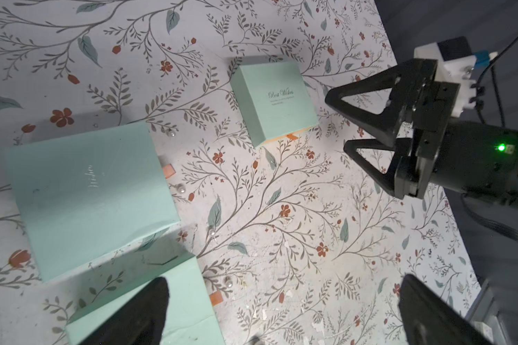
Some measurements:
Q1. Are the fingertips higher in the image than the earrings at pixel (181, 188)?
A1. no

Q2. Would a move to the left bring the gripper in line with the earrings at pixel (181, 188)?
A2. yes

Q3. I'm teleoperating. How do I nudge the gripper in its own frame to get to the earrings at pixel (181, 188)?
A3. left: 4.1 in, down: 2.0 in and forward: 5.6 in

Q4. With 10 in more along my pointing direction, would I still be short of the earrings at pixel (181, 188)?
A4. no

